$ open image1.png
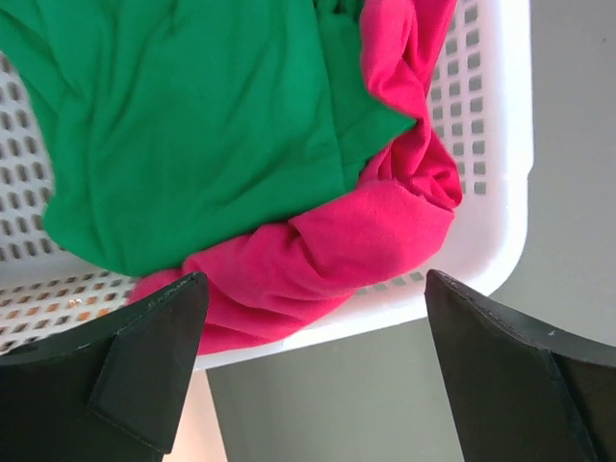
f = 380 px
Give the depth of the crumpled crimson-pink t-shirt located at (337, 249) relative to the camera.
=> 18.1 centimetres.
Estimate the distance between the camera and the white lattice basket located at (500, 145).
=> 18.0 centimetres.
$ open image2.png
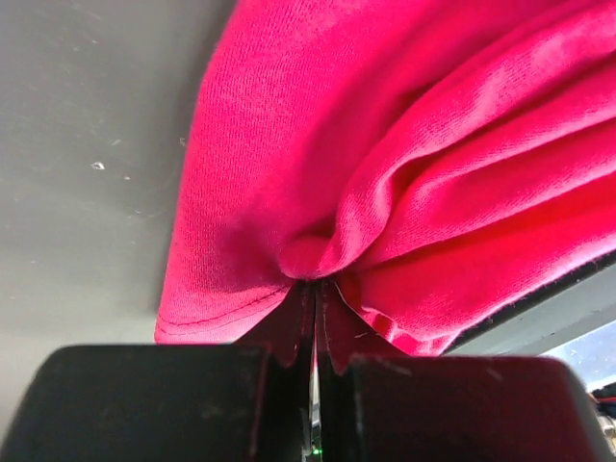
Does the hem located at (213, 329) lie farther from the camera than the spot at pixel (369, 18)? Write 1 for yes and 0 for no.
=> 1
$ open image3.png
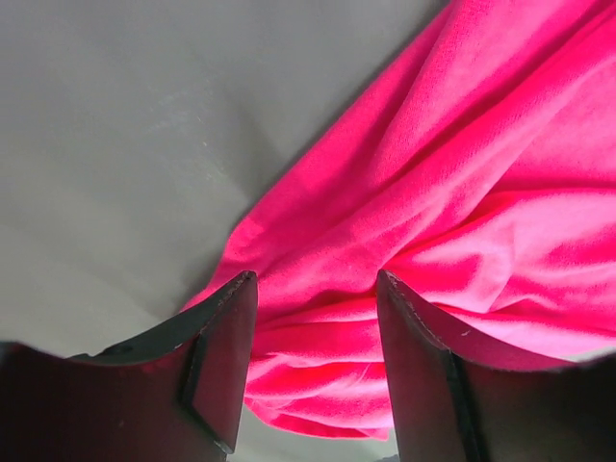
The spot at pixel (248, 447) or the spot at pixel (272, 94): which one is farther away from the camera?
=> The spot at pixel (248, 447).
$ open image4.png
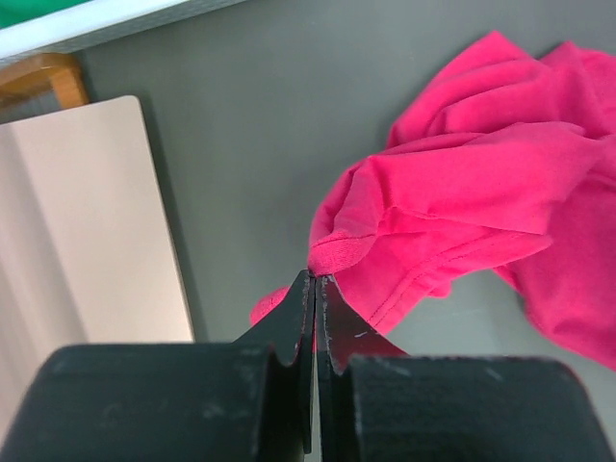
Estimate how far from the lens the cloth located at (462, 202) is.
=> 22.6 centimetres.
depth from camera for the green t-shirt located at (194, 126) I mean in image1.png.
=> 21.5 centimetres.
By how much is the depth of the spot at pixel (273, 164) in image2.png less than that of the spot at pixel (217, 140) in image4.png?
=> 20.5 centimetres.
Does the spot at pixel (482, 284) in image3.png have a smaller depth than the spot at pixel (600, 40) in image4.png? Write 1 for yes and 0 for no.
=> 1
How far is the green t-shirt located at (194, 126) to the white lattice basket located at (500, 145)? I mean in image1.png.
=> 16.3 centimetres.
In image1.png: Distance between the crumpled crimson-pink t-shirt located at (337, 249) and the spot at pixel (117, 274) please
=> 14.4 centimetres.
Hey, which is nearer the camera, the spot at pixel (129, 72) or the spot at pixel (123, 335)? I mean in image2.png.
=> The spot at pixel (129, 72).
